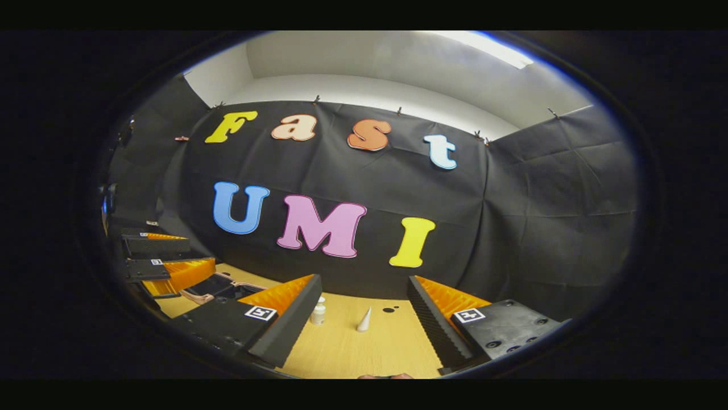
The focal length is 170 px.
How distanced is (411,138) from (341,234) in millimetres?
625

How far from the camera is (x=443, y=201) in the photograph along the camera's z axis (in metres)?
0.768

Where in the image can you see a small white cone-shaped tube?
[364, 320]

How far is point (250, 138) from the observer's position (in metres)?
0.657

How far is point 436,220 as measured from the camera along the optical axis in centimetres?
76.7

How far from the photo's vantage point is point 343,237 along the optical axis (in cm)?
73.3

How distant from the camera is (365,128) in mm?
734

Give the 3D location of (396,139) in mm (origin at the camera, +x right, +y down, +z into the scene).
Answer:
(154, -438, 743)

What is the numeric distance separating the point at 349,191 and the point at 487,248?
798mm

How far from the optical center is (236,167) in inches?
25.90

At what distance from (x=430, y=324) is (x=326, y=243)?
689 mm

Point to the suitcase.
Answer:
(214,287)

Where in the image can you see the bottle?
(318, 311)

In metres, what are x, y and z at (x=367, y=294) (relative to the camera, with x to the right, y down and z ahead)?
(0.013, 0.417, 0.761)

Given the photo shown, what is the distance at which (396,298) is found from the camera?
2.537ft

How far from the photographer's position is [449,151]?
0.769 metres

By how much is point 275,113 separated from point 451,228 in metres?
1.180
